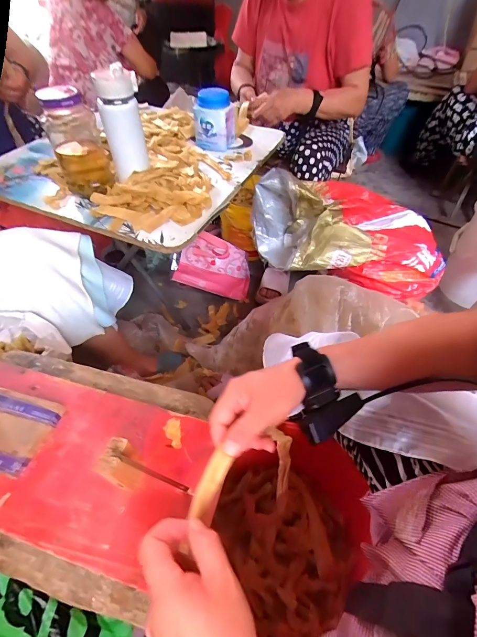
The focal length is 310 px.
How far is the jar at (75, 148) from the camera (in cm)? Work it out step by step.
Edge pixels: (55, 85), (98, 191)
Real size ≈ 21.9 cm
Size in pixels = √((98 - 55)² + (191 - 85)²) = 114 px
Distance from the camera = focal length × real size / size in pixels = 310 × 21.9 / 114 = 59.6 cm
